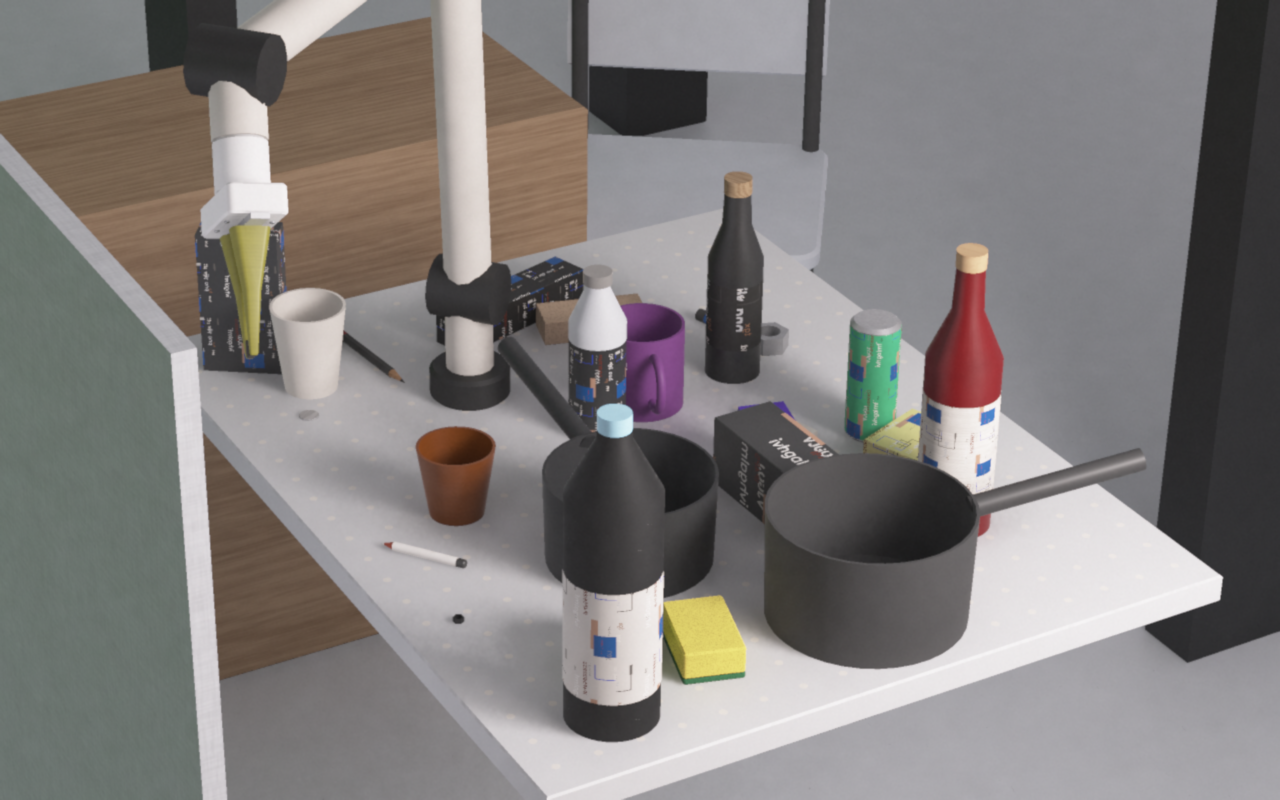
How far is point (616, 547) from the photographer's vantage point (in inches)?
100.70

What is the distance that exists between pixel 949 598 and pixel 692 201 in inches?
80.81

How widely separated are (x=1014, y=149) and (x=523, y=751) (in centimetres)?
358.6

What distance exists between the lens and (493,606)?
284.5 cm

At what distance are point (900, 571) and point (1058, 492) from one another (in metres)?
0.20

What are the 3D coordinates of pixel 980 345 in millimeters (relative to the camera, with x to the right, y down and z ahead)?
(325, -52, 2866)

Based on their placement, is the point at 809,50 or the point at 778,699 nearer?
the point at 778,699

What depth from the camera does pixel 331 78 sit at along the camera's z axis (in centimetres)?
432.9

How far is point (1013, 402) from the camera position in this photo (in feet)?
16.82

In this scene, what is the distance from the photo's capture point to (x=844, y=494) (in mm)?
2893

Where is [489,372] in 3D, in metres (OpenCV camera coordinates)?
(-0.159, -0.029, 3.173)

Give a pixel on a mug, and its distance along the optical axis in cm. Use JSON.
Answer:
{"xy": [654, 361], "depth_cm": 310.2}

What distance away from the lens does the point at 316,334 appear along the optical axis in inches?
123.65

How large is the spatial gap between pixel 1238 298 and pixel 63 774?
2.00 meters

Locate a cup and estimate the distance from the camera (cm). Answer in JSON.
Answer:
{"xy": [456, 473], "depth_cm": 292.8}

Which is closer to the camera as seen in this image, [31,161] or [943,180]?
[31,161]

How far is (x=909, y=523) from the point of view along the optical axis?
114.05 inches

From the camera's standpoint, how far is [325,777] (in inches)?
164.31

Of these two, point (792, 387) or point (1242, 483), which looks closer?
point (792, 387)
